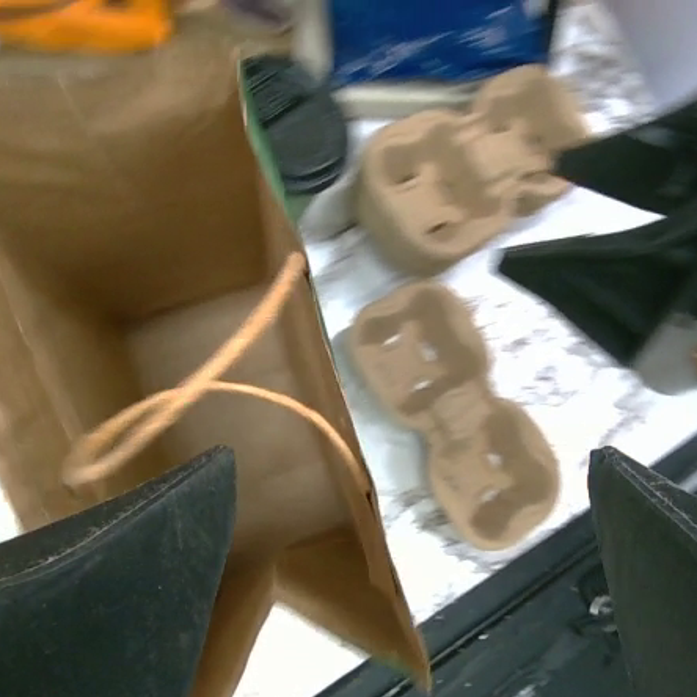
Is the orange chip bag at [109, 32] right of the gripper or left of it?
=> left
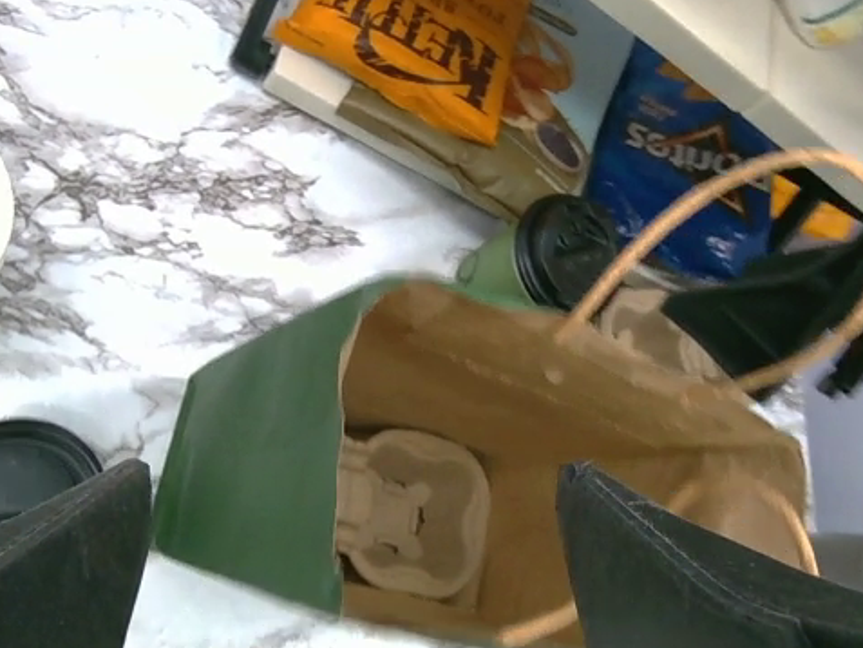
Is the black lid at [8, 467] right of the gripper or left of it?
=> left
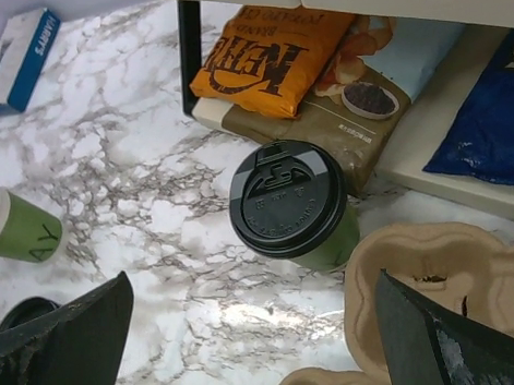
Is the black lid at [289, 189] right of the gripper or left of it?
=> right
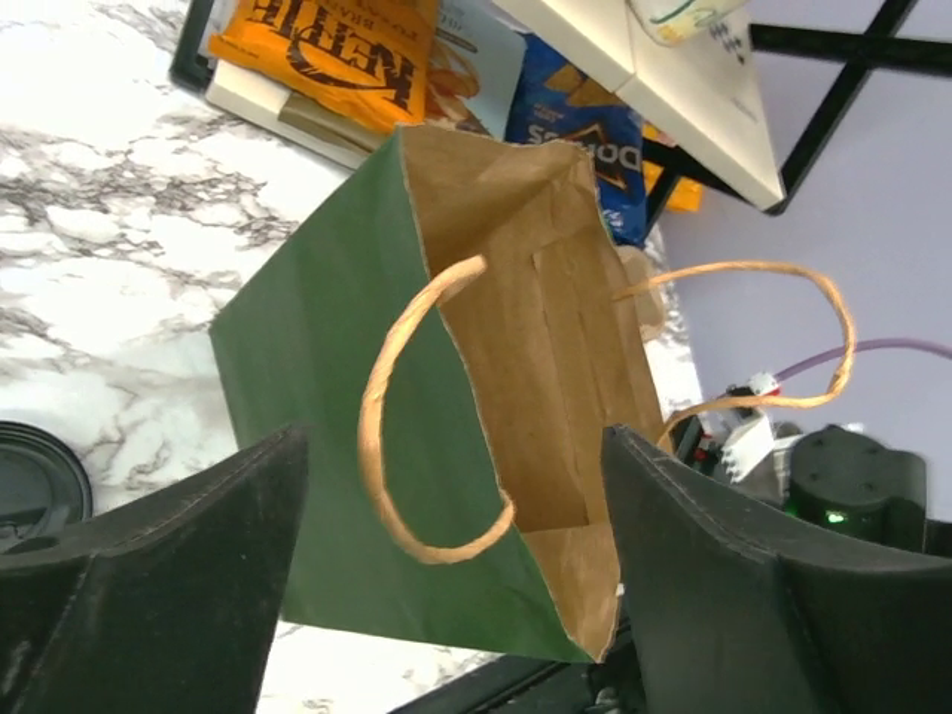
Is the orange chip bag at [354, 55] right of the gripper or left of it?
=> left
